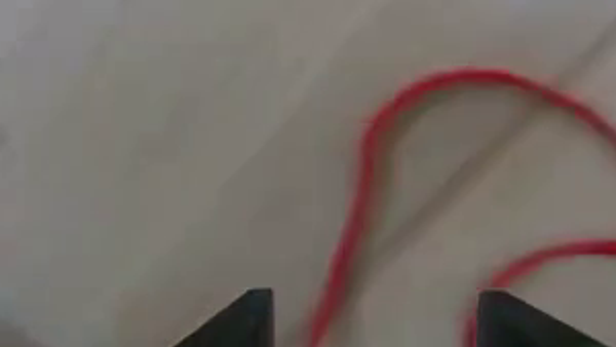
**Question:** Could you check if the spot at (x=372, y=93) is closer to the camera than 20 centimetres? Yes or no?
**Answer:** yes

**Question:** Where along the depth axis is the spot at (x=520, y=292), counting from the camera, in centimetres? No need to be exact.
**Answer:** About 13 centimetres.

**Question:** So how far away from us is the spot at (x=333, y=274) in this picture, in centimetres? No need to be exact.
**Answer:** About 13 centimetres from the camera.

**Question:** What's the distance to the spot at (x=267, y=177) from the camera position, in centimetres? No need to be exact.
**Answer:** 12 centimetres from the camera.

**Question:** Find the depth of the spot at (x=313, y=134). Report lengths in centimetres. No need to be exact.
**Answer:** It's about 12 centimetres away.

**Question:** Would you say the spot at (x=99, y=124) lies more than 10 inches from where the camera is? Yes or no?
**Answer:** no

